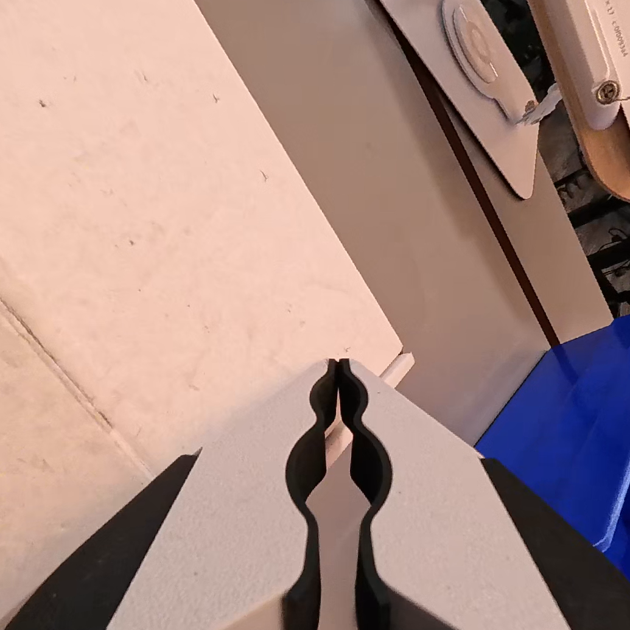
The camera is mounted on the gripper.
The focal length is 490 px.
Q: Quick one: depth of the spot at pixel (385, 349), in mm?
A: 174
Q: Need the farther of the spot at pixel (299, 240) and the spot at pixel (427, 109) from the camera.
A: spot at pixel (427, 109)
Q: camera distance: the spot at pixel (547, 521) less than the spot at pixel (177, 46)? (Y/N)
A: Y
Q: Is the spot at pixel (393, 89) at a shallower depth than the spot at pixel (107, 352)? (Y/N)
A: N
